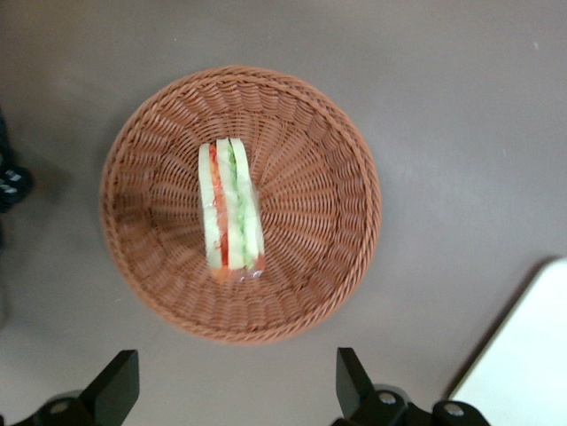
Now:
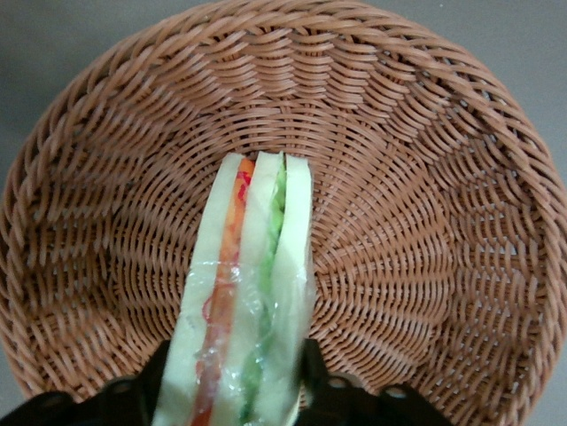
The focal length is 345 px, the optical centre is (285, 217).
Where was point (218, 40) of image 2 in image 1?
[185, 93]
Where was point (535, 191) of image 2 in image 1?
[343, 133]
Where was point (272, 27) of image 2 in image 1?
[207, 84]
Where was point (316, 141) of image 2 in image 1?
[244, 130]
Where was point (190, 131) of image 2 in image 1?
[181, 138]
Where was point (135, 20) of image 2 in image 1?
[144, 87]
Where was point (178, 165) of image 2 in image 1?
[178, 156]
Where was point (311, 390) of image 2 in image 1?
on the gripper
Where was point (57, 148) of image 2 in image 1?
[122, 155]
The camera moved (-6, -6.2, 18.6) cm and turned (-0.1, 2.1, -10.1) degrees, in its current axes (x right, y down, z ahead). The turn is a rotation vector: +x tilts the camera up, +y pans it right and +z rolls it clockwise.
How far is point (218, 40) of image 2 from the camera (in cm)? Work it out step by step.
Match in image 1: (185, 93)
Lens distortion: small
Corrected for the turn = (185, 93) rotated by (0.1, -2.1, 10.1) degrees = (195, 74)
Shift in y = 74 − 40 = 34 px
Pixels from centre = 74 − 217 = -143 px
Depth = (focal length × move down − pixels from centre × move ahead) ÷ shift = (345 × (-6.2) − (-143) × 18.6) ÷ 34 = (-2139 − (-2659.8)) ÷ 34 = 520.8 ÷ 34 = 15.3 cm
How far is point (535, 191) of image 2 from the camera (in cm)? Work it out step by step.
Match in image 1: (343, 133)
Lens distortion: small
Corrected for the turn = (343, 133) rotated by (0.1, -2.1, 10.1) degrees = (344, 143)
Shift in x = 344 − 535 = -191 px
Pixels from centre = 344 − 285 = 59 px
Depth = (focal length × move right − pixels from centre × move ahead) ÷ shift = (345 × (-6) − 59 × 18.6) ÷ (-191) = (-2070 − 1097.4) ÷ (-191) = -3167.4 ÷ (-191) = 16.6 cm
